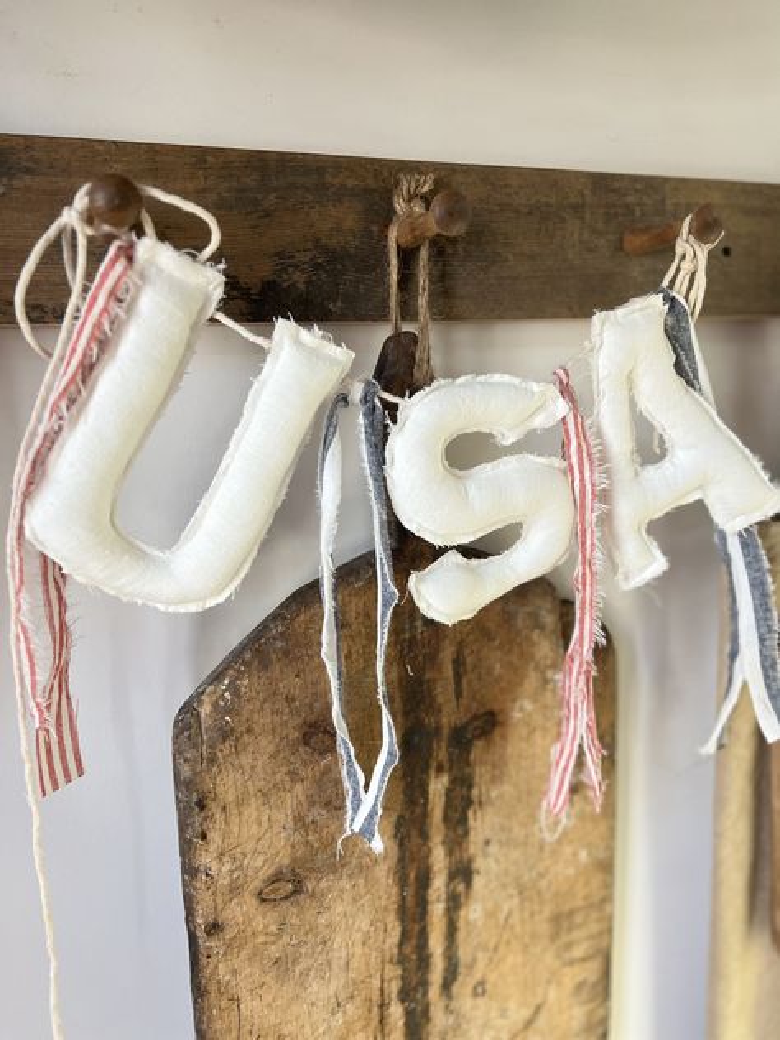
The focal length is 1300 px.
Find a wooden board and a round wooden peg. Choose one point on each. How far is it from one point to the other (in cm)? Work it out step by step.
Wooden board: at (440, 830), depth ≈ 69.9 cm
Round wooden peg: at (670, 232), depth ≈ 66.4 cm
Difference in the image plane ≈ 33.5 cm
Depth difference = 69.9 - 66.4 = 3.5 cm
Distance = √(difference in the image plane² + depth difference²) = √(33.5² + 3.5²) = 33.7 cm
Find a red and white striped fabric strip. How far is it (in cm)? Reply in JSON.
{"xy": [38, 566], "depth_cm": 60.9}
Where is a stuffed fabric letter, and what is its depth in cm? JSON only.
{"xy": [132, 417], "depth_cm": 53.8}
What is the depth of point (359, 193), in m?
0.63
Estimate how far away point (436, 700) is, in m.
0.69
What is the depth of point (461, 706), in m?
0.69
